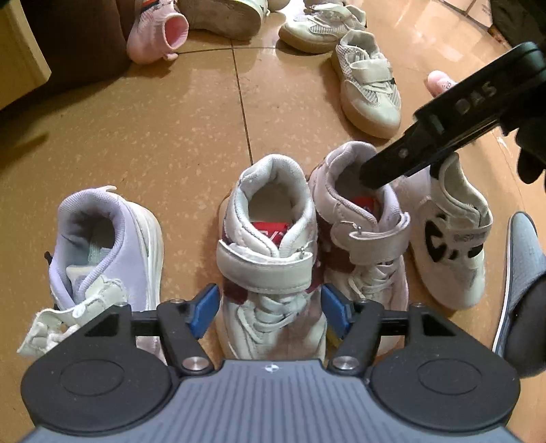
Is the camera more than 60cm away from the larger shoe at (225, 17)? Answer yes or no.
no
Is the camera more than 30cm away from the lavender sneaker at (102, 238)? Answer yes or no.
no
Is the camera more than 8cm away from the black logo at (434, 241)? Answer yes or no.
yes
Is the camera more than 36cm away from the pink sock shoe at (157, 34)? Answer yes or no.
no
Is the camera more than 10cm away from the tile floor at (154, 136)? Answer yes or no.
yes
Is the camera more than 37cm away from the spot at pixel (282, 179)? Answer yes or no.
no
